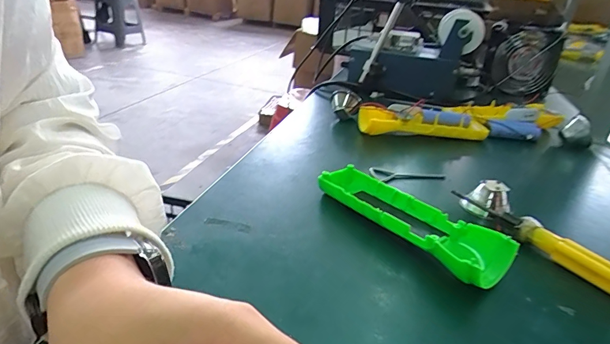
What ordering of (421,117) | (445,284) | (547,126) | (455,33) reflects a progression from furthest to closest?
(455,33) → (547,126) → (421,117) → (445,284)

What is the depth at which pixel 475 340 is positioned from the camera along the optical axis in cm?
23.7

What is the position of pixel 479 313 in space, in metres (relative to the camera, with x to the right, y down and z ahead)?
(0.110, 0.088, 0.257)

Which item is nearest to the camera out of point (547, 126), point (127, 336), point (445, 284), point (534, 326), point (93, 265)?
point (127, 336)

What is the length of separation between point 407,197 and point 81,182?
0.24 metres

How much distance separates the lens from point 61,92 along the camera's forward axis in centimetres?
28.3

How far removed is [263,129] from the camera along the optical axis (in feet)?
8.43

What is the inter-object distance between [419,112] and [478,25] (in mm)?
205

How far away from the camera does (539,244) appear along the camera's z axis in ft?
1.03

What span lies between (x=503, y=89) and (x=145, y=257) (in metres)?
0.79

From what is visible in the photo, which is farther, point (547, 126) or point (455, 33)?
point (455, 33)

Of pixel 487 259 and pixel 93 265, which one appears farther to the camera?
pixel 487 259

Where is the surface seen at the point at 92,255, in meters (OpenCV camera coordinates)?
(-0.093, 0.037, 0.180)

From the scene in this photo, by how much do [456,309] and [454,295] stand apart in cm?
1.1

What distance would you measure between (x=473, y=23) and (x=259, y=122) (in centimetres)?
207.3

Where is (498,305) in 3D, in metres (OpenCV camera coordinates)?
(0.125, 0.086, 0.264)

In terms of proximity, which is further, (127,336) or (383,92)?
(383,92)

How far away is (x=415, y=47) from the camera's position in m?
0.71

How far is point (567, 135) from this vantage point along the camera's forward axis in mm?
545

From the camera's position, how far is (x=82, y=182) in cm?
22.4

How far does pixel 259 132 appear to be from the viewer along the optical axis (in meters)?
2.52

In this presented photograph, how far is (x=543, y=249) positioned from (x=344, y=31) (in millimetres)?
821

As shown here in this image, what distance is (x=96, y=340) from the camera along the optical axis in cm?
13.7
